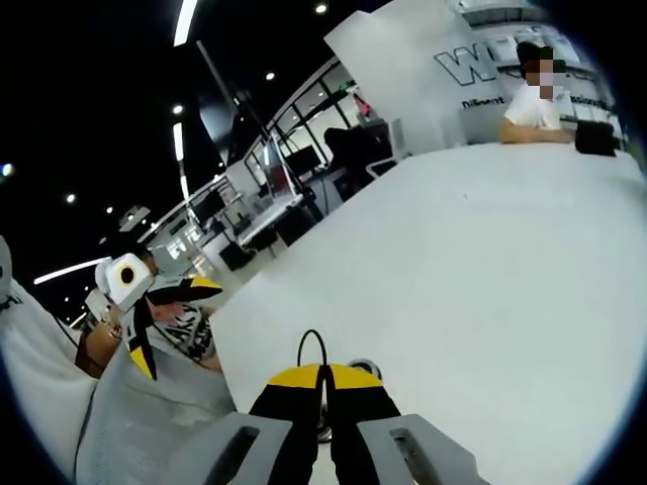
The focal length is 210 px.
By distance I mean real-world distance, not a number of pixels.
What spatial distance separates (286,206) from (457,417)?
0.68m

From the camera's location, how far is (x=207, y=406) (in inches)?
9.17

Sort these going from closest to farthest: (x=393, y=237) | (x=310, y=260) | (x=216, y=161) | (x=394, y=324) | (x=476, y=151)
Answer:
(x=394, y=324) → (x=393, y=237) → (x=310, y=260) → (x=476, y=151) → (x=216, y=161)

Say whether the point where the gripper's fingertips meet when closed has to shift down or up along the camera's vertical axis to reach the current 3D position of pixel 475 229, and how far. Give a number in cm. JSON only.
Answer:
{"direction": "up", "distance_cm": 11.0}

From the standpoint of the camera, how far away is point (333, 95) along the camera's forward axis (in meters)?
2.94

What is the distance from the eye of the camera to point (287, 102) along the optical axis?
3315 millimetres

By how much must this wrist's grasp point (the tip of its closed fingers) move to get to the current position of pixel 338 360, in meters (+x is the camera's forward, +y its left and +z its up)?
(0.115, -0.011, -0.063)

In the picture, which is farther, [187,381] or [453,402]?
[187,381]

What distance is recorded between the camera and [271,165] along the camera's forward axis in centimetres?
75.9

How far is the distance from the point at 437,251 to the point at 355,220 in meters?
0.31

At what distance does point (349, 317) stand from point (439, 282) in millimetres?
135

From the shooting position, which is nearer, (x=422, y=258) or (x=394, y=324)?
(x=394, y=324)

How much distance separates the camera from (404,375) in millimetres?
181

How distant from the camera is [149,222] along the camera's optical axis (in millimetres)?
3916

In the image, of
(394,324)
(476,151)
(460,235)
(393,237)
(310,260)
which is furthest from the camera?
(476,151)

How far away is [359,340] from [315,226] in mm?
534

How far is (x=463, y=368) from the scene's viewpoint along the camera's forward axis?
152mm

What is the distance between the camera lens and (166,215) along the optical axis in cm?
415.7

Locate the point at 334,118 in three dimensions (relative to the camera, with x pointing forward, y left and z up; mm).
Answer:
(3268, -147, 2514)

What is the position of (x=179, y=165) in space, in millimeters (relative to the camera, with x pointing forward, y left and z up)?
(3262, 2937, 1869)

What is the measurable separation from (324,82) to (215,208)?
117.71 inches

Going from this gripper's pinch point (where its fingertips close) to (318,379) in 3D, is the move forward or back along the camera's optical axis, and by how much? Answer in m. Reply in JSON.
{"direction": "back", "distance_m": 0.043}

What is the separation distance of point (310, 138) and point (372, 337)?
14.287 feet

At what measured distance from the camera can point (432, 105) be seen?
1694mm

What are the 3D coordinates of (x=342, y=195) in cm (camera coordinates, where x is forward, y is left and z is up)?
(216.6, -16.9, 65.5)

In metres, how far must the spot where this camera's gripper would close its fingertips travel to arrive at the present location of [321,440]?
0.11

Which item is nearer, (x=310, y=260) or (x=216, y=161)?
(x=310, y=260)
